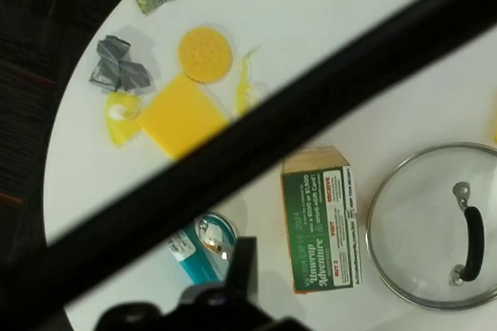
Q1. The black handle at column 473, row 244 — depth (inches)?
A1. Estimated at 14.9 inches.

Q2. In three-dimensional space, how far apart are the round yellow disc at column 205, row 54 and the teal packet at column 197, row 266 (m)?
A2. About 0.195 meters.

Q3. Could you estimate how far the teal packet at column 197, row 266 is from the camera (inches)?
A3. About 16.9 inches from the camera.

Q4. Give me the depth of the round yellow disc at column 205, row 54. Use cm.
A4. Roughly 40.6 centimeters from the viewpoint.

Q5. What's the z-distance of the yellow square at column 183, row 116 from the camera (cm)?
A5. It's about 41.9 centimeters away.

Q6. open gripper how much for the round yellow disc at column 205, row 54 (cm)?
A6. About 4.8 centimeters across.

